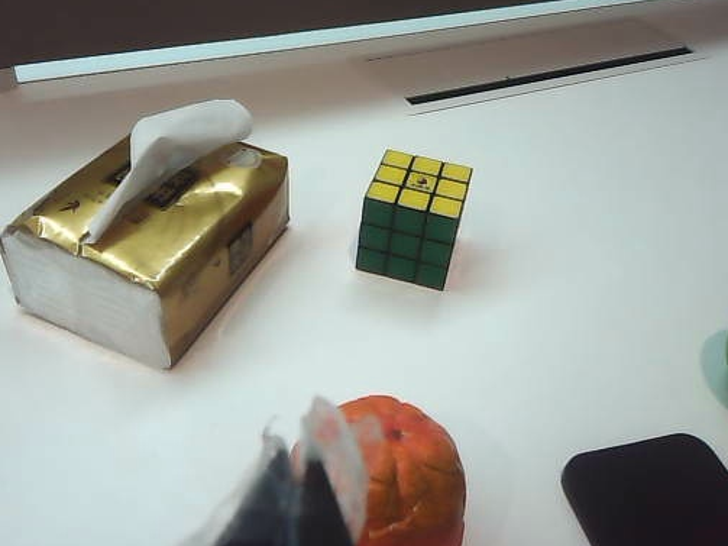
Hauling the orange @ 414,522 over to the gold tissue pack, which side of the orange @ 414,522 is the trailing side, right or left? right
Putting the gold tissue pack and the orange @ 414,522 in a lunchbox without changing their sideways order in the image, on which side does the gold tissue pack end up: left or right? left
For a loop over y counting down from height-1 in top-left-origin pixel coordinates, which is reached first, the gold tissue pack or the orange @ 414,522? the orange
